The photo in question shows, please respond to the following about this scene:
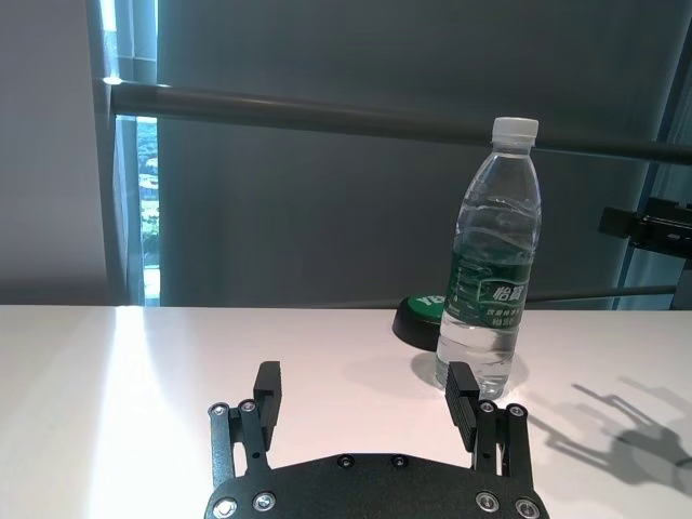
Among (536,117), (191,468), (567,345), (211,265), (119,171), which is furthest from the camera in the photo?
(536,117)

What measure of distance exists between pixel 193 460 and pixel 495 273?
0.783 feet

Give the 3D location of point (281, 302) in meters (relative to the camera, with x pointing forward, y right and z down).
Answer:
(1.029, -0.147, 0.105)

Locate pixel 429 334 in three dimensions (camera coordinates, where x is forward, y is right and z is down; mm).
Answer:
(427, 88, 76)

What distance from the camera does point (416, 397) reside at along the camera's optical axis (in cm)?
34.8

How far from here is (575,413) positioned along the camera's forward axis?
343mm

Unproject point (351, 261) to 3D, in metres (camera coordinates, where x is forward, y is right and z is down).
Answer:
(1.052, 0.023, 0.006)

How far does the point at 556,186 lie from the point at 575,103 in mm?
221

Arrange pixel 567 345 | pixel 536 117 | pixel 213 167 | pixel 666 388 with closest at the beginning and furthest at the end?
pixel 666 388 → pixel 567 345 → pixel 213 167 → pixel 536 117

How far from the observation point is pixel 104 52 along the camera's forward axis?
1.684 feet

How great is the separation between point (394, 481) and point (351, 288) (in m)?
0.975

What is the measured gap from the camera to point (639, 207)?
1.293m

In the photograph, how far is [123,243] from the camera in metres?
0.644

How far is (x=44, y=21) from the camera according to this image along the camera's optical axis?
41.4 cm

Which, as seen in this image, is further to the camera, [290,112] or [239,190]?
[239,190]

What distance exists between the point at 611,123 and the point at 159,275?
49.07 inches

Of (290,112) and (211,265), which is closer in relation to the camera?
(290,112)

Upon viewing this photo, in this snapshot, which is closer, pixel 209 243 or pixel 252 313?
pixel 252 313

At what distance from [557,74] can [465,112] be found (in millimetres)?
279

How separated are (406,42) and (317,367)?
2.650ft

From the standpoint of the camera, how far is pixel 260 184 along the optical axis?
0.927 metres

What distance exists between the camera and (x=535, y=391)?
36.9 cm

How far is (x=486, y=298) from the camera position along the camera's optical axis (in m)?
0.312
